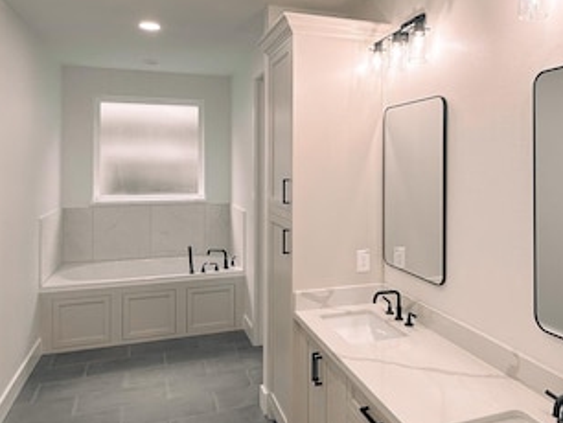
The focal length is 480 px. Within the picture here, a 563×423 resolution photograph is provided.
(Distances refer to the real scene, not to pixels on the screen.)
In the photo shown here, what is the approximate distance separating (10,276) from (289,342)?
201cm

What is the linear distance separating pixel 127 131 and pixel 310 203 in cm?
366

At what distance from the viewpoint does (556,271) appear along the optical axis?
1525mm

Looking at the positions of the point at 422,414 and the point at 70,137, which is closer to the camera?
the point at 422,414

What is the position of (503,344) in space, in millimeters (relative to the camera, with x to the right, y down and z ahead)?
(848, 499, 1787)

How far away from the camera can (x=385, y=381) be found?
178 cm

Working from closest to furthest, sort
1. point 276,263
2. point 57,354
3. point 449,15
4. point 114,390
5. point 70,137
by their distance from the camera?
point 449,15 < point 276,263 < point 114,390 < point 57,354 < point 70,137

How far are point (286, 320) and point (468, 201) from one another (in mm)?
1370

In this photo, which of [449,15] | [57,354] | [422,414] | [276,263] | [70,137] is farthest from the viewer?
[70,137]

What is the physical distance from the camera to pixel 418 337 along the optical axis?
219 cm

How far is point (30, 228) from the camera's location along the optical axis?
408 cm

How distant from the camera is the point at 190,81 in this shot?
563 cm

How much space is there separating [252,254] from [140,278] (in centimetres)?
110

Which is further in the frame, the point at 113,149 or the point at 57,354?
the point at 113,149

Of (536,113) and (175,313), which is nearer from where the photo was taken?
(536,113)

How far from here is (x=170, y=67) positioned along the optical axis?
5.23 meters

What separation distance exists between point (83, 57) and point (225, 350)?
3.14 metres

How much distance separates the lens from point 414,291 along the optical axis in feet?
7.97

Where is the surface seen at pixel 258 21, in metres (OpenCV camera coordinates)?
(-0.15, -1.38, 3.39)

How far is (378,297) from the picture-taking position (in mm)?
2627

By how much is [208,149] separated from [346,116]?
335cm

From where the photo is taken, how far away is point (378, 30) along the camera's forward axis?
8.50 ft

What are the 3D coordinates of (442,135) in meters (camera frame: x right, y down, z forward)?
(0.74, -0.35, 2.10)
